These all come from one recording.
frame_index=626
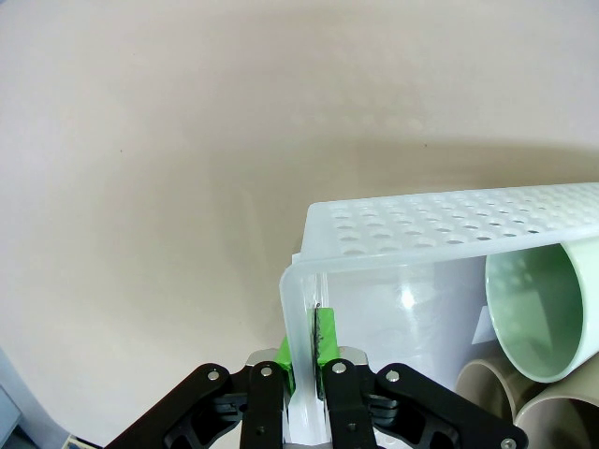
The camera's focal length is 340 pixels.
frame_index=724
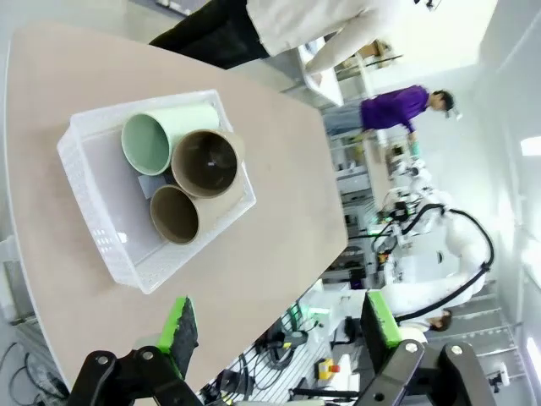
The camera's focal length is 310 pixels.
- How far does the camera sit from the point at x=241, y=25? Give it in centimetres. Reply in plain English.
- The range from the camera to the point at x=241, y=25 is 98.1 centimeters.
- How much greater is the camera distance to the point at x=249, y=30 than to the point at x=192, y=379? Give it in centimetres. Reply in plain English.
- The additional distance from the camera to the point at x=249, y=30, beyond the point at x=192, y=379, is 56.5 centimeters.
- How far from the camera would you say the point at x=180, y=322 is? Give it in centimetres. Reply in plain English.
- The z-distance from the camera to the point at x=180, y=322 is 12.5 centimeters.
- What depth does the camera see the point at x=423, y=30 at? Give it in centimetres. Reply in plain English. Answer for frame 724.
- The z-distance from the camera to the point at x=423, y=30 is 337.8 centimeters.
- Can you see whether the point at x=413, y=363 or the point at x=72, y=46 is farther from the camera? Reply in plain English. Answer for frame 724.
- Depth comparison of the point at x=413, y=363 and the point at x=72, y=46: the farther is the point at x=72, y=46.
